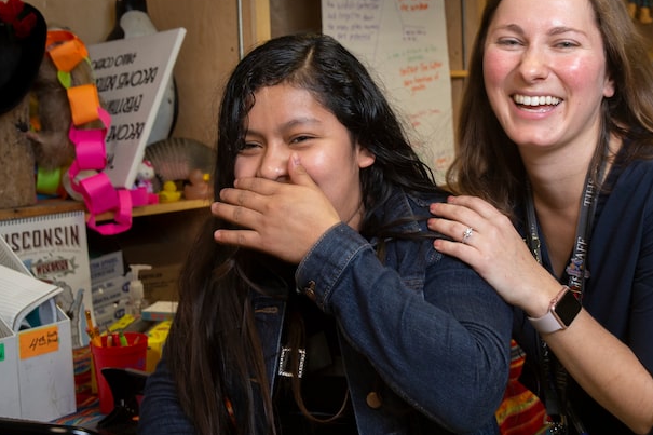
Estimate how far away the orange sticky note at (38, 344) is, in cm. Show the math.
Opposite edges: (18, 346), (59, 338)
Real size: about 6.6 cm
Size in pixels = sqrt((59 - 18)^2 + (346 - 338)^2) = 42 px
Focal length: about 850 px
Distance = focal length * real size / size in pixels = 850 * 6.6 / 42 = 133.6 cm
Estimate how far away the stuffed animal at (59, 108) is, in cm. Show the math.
Opposite edges: (75, 34), (39, 168)
Real size: about 29.9 cm
Size in pixels = sqrt((75 - 39)^2 + (168 - 34)^2) = 139 px
Distance = focal length * real size / size in pixels = 850 * 29.9 / 139 = 182.8 cm
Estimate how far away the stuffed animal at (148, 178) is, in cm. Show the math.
Opposite edges: (147, 160), (147, 191)
Real size: about 7.5 cm
Size in pixels = 191 - 160 = 31 px
Distance = focal length * real size / size in pixels = 850 * 7.5 / 31 = 205.6 cm
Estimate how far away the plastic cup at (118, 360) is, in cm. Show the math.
Opposite edges: (105, 334), (105, 414)
Real size: about 13.8 cm
Size in pixels = 414 - 334 = 80 px
Distance = focal length * real size / size in pixels = 850 * 13.8 / 80 = 146.6 cm
